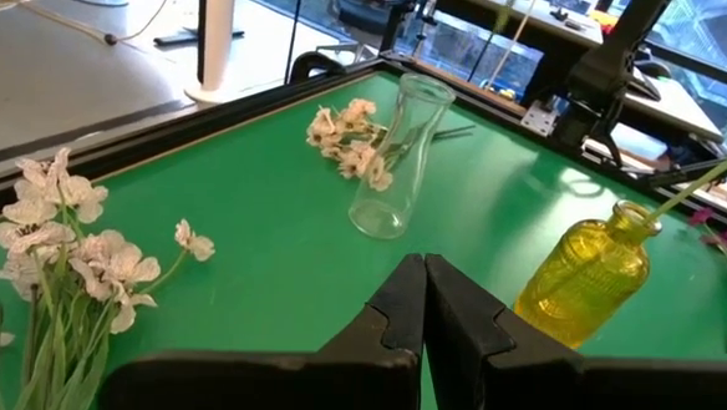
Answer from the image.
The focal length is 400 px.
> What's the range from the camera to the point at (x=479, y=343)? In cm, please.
6
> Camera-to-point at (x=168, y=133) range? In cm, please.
40
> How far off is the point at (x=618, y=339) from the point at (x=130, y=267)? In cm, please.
40
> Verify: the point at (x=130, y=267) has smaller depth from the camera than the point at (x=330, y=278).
yes
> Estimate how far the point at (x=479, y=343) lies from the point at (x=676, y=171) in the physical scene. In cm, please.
76
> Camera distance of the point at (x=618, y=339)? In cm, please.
36
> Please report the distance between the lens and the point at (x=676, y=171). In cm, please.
63
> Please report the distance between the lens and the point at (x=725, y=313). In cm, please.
44
